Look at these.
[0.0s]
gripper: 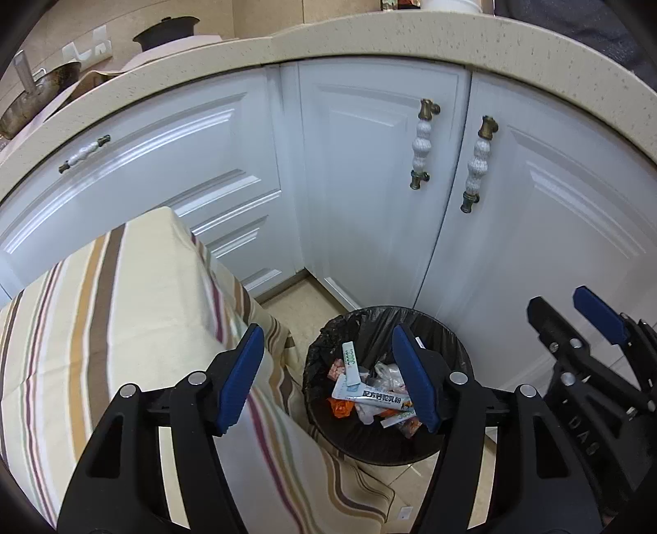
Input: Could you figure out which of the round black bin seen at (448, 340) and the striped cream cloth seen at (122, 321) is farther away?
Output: round black bin
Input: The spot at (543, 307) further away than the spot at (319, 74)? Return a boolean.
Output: False
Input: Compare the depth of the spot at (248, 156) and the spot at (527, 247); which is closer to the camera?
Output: spot at (527, 247)
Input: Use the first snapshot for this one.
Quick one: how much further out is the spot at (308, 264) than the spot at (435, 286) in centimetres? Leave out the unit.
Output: 41.2
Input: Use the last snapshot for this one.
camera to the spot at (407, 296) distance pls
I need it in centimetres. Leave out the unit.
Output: 47.3
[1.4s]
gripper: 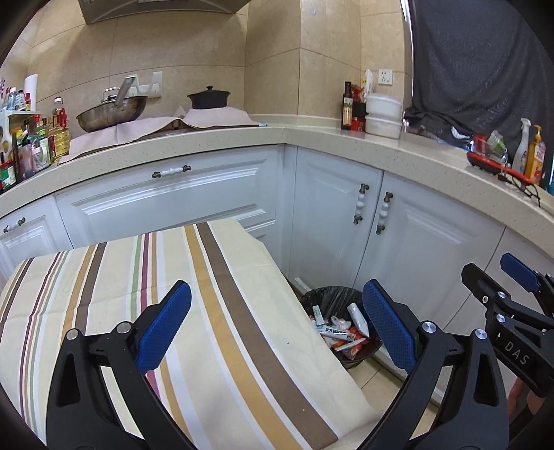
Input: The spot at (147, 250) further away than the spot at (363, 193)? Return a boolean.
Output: False
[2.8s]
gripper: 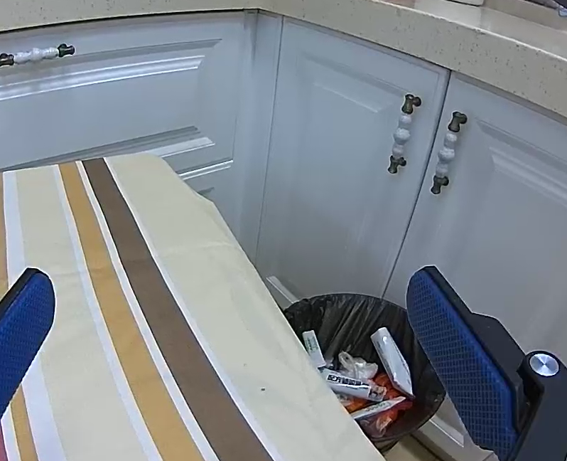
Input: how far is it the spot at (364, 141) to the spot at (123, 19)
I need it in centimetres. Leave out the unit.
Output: 42.2
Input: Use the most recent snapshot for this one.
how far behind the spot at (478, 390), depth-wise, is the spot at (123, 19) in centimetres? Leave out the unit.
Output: 49.5
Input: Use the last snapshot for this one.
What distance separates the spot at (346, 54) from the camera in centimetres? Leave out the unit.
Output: 63.3
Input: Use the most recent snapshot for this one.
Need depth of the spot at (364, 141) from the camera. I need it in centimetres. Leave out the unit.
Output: 67.1
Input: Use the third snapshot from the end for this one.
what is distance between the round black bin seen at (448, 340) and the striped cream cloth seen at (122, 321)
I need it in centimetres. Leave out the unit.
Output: 45.2
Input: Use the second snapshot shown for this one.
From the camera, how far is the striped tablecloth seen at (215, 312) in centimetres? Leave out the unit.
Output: 28.8
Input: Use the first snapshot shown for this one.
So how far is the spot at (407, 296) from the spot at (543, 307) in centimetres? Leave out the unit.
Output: 37.0
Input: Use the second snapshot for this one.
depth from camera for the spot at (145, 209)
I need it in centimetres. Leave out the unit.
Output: 54.9
